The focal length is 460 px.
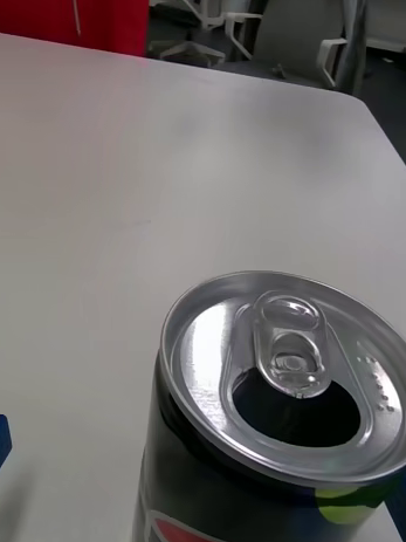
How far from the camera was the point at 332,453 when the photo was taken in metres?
0.074

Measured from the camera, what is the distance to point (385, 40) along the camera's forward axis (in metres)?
4.910

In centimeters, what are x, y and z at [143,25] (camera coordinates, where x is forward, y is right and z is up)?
(75.7, -9.7, 39.6)

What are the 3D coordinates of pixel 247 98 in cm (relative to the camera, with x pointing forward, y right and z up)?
(60.0, 5.6, 21.9)

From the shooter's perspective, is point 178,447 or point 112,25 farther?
point 112,25

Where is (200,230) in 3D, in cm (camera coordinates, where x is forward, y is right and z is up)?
(32.2, -0.2, 2.8)

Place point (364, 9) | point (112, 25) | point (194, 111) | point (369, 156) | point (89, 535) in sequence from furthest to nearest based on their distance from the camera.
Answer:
point (364, 9) > point (112, 25) > point (194, 111) > point (369, 156) > point (89, 535)

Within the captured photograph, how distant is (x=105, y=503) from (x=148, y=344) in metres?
0.082

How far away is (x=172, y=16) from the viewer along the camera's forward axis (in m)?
3.806

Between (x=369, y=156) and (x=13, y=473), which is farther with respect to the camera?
(x=369, y=156)

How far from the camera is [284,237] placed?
0.332 meters

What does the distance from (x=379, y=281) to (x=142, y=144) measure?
9.72 inches

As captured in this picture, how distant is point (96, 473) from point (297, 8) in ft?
8.177

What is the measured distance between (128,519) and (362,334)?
11.2 cm

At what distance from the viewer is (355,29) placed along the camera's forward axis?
7.045 ft

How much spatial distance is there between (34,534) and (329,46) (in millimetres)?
2349

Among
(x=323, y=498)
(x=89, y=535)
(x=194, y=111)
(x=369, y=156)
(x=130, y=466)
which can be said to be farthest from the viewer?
(x=194, y=111)

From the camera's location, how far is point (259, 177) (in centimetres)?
40.9

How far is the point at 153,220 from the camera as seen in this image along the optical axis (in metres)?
0.322

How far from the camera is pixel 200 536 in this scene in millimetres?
85

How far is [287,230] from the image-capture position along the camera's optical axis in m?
0.342

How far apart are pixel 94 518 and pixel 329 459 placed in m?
0.114

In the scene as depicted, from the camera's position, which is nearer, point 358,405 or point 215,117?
point 358,405
